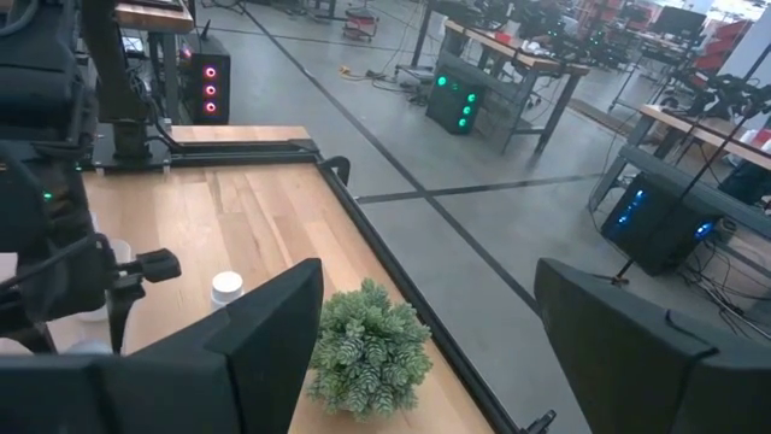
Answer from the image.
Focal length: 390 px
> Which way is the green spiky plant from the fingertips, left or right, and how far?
25 millimeters to the left
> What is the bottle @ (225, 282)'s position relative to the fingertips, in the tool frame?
213 millimeters to the left, then 200 millimeters down, then 335 millimeters forward
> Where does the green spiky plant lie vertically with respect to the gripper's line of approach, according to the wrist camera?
221 millimeters down
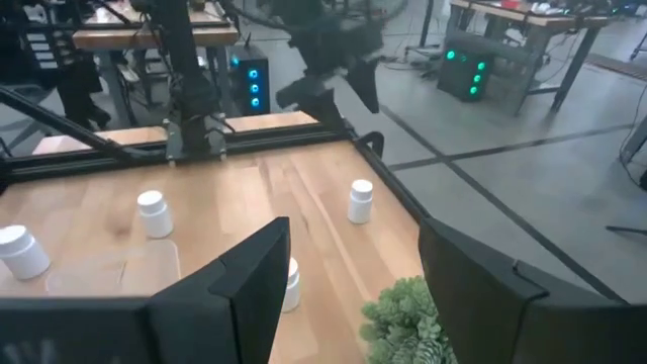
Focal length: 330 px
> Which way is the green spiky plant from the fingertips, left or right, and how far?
68 millimeters to the right
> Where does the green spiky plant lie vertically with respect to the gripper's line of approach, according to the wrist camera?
191 millimeters down
